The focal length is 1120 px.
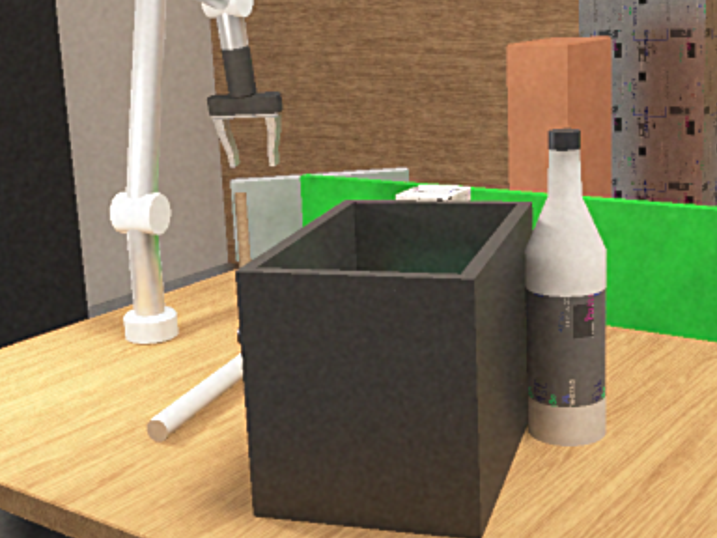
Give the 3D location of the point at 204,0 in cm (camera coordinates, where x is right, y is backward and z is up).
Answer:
(-21.6, -155.4, 37.5)

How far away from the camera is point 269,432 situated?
3.122 ft

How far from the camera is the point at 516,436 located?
1077 mm

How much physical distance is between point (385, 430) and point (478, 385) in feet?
0.287

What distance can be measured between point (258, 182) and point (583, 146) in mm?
853

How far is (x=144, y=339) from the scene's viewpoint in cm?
145.0

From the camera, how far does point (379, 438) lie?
3.025 ft

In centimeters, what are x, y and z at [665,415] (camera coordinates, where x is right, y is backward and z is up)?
(31.3, -115.2, -14.9)

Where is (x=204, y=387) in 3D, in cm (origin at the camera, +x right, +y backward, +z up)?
(-16.8, -122.3, -12.9)

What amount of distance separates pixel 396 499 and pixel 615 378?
42.2cm

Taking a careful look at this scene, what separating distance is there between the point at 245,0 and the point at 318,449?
0.877 meters

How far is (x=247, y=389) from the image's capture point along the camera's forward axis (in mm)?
947

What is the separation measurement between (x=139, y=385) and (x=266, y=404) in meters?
0.406

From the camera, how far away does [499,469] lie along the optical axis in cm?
99.2

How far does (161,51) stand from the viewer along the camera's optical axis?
4.687ft

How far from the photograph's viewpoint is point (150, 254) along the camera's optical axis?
143.9cm

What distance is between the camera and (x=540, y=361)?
1.082 meters

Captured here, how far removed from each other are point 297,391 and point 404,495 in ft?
0.402

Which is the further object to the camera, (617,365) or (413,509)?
(617,365)
